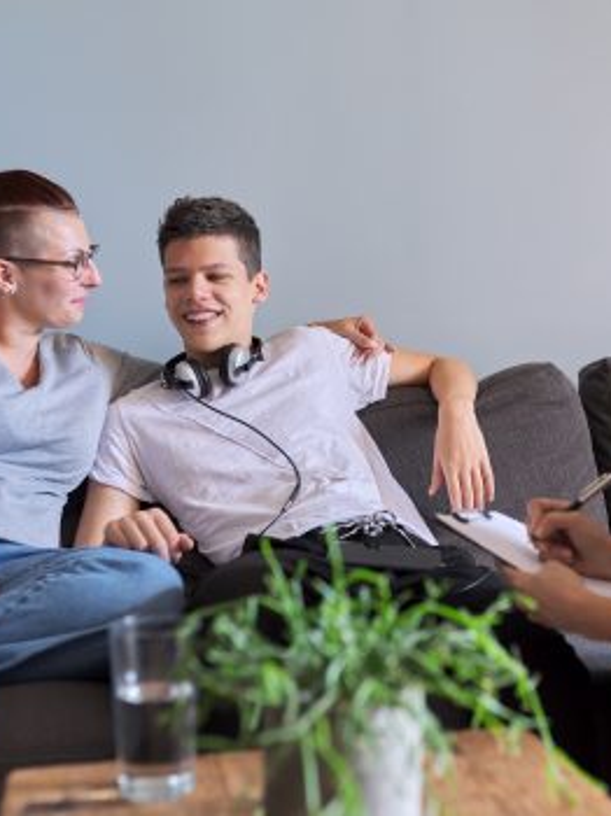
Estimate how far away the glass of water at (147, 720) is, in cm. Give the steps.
Edges: (149, 616), (160, 801)
True size ≈ 15.1 cm
Size in pixels = √((160 - 149)² + (801 - 616)²) = 185 px
Focal length ≈ 1290 px
Distance = focal length × true size / size in pixels = 1290 × 15.1 / 185 = 105.3 cm
